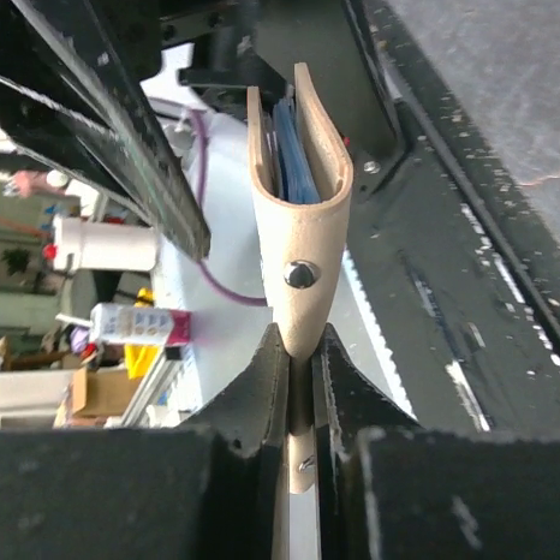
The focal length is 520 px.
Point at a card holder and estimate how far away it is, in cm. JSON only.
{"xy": [302, 226], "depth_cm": 9.8}
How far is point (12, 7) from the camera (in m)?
0.139
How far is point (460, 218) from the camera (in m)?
0.352
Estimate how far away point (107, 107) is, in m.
0.124
